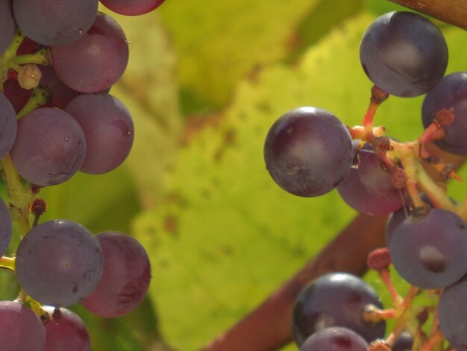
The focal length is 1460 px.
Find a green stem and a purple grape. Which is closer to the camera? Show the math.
Green stem: pixel (34, 58), depth ≈ 22.3 cm
Purple grape: pixel (335, 307), depth ≈ 26.4 cm
Compare the depths: 22.3 < 26.4
Closer to the camera: green stem
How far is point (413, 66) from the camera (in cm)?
23.2
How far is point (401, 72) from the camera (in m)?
0.232
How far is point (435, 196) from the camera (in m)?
0.233
